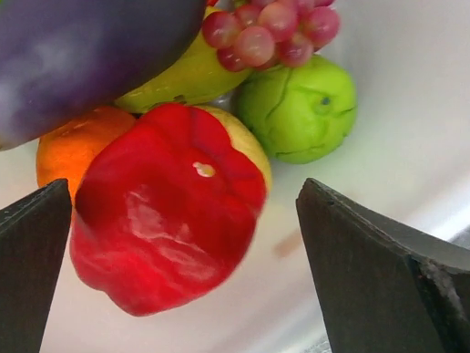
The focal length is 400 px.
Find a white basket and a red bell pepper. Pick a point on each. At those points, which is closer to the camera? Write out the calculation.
White basket: pixel (454, 45), depth: about 17.7 cm
Red bell pepper: pixel (169, 197), depth: about 13.6 cm
Compare the depths: 13.6 < 17.7
Closer: red bell pepper
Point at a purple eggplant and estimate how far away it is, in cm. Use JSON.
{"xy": [92, 24], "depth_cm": 15.6}
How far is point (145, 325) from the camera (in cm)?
18.1
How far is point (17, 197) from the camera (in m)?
0.226
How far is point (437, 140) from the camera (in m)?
0.164
